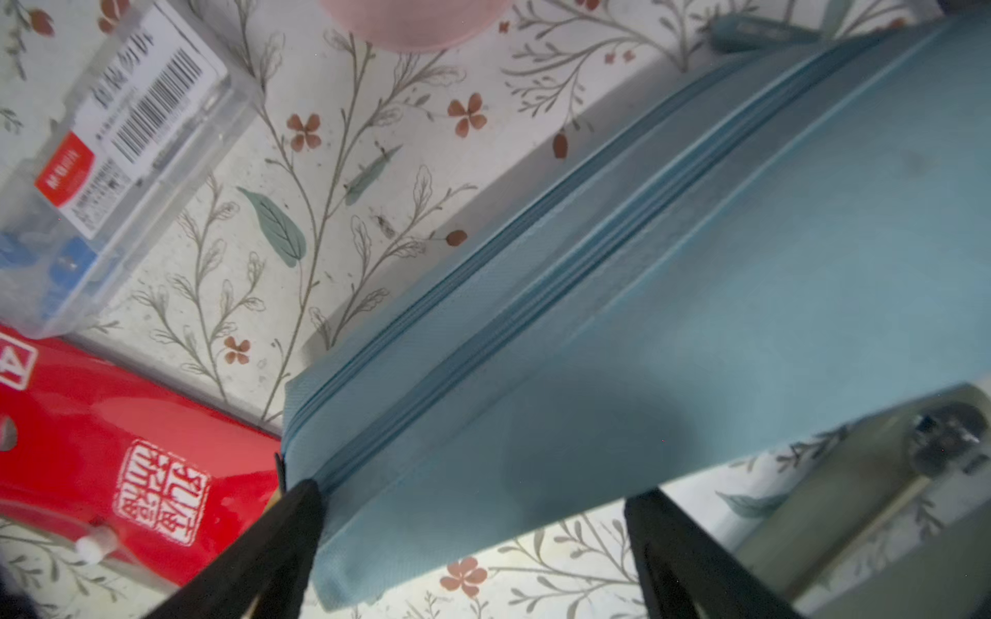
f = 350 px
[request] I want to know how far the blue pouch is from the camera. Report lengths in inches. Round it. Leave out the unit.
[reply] 3
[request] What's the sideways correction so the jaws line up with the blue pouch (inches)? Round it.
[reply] 2 right
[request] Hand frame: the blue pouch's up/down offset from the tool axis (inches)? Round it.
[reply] 2 up
